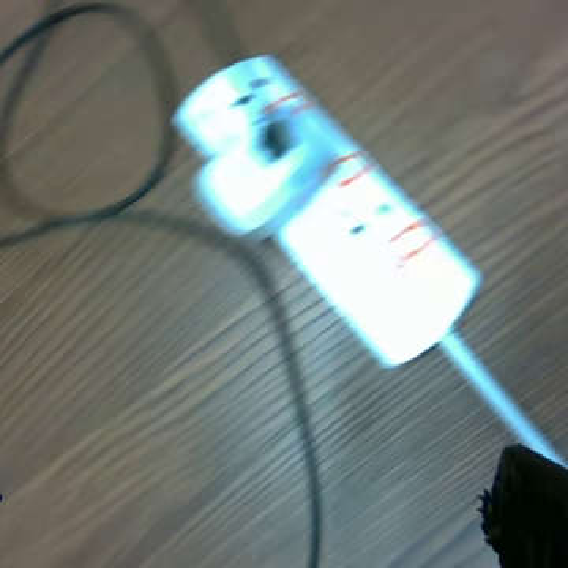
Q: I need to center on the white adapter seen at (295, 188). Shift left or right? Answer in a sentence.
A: In the photo, the white adapter seen at (295, 188) is found to the right of the gripper.
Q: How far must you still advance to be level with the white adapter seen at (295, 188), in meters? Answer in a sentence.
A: Projected onto the approach axis, the distance from the fingertips to the white adapter seen at (295, 188) comes to 0.193 meters.
